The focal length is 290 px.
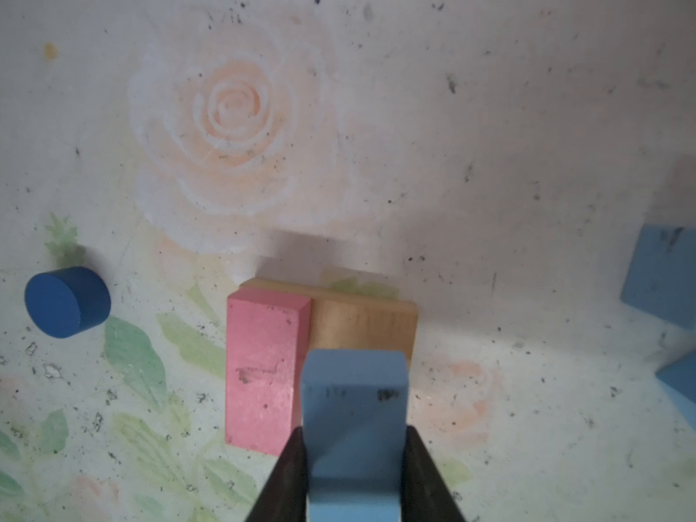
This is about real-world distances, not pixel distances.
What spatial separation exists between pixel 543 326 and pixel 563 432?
4.8cm

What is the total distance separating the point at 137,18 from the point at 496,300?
0.183 metres

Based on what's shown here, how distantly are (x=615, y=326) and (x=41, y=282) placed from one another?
250mm

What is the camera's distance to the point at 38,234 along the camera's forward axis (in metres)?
0.152

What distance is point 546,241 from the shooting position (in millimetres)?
114

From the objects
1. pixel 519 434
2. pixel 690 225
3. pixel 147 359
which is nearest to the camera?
pixel 690 225

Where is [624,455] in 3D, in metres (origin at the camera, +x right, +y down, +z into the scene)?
(0.122, 0.080, 0.122)

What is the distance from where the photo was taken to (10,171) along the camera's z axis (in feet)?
0.487

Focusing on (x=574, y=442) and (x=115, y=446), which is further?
(x=115, y=446)

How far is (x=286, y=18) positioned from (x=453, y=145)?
3.08 inches

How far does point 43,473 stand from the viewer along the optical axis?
18.2 centimetres

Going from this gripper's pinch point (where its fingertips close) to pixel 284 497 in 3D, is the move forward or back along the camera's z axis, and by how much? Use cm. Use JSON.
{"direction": "back", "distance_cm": 2.7}

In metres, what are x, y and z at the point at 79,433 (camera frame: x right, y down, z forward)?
(-0.158, 0.095, 0.171)

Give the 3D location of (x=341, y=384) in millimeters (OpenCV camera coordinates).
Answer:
(-2, 30, 74)

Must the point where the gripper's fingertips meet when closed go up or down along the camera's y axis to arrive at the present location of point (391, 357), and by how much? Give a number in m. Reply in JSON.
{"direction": "up", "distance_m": 0.029}

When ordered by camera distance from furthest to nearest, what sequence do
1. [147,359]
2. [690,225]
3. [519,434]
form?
1. [147,359]
2. [519,434]
3. [690,225]

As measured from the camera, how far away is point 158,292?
14.6 centimetres

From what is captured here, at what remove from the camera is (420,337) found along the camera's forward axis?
12.9 cm

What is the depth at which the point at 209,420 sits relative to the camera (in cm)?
15.4

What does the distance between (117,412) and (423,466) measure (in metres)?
0.178

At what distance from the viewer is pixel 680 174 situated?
0.340ft

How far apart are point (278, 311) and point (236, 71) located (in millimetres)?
93

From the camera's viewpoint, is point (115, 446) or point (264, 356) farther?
point (115, 446)

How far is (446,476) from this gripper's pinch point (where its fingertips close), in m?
0.079

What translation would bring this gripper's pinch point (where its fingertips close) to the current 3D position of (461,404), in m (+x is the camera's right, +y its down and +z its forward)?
(0.051, 0.006, 0.039)

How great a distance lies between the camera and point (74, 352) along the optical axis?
0.529ft

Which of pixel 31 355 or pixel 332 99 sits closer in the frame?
pixel 332 99
